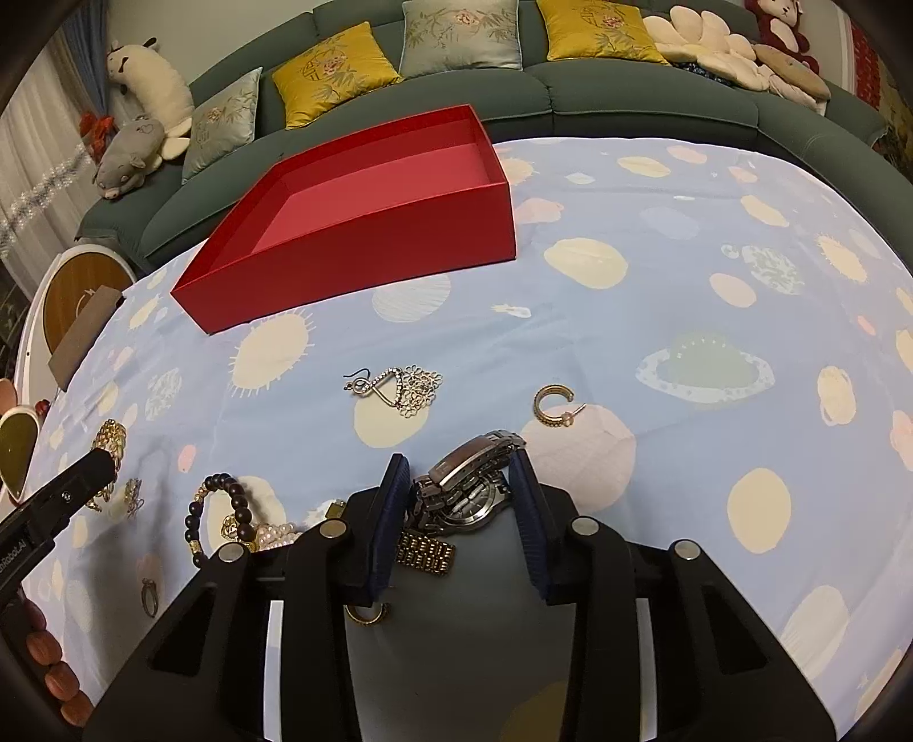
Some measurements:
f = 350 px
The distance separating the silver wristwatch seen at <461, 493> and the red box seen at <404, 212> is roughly 0.135 m.
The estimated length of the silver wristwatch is 0.050 m.
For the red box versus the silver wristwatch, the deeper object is the red box.
